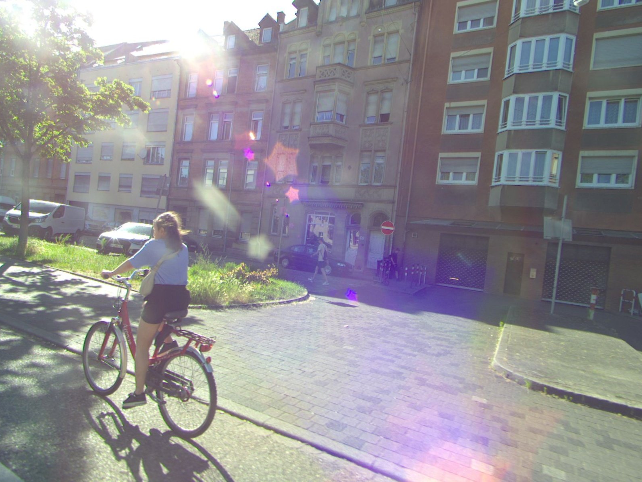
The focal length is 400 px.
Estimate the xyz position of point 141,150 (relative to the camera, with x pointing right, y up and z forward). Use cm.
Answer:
(-1569, 757, 3402)

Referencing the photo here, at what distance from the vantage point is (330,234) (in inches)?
1201

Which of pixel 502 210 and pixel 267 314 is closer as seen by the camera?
pixel 267 314

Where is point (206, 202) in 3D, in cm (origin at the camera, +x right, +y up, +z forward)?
(-895, 287, 3061)

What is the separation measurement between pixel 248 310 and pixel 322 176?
63.2 ft

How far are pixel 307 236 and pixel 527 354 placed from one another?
86.0 feet

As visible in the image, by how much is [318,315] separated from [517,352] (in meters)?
4.03

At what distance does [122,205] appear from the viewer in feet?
114

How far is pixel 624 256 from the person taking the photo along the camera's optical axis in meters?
18.4

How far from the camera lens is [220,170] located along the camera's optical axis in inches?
1210

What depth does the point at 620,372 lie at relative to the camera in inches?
255

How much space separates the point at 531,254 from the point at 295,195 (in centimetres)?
1448

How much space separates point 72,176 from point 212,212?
18232 millimetres

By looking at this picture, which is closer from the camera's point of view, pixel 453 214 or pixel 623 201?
pixel 623 201

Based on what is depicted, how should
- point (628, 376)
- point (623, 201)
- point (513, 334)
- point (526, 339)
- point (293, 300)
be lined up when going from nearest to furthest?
point (628, 376), point (526, 339), point (513, 334), point (293, 300), point (623, 201)

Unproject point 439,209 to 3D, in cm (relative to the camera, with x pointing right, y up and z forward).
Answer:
(653, 165, 2215)

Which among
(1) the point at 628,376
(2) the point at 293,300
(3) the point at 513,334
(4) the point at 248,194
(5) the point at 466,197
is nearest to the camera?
(1) the point at 628,376

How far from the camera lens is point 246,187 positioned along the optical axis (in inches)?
1161

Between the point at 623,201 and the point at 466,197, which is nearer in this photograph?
the point at 623,201

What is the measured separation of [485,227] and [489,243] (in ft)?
2.86

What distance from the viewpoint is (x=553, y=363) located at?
643 cm

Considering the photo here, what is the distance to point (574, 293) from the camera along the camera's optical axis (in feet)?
76.4

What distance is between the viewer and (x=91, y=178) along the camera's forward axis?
36827mm
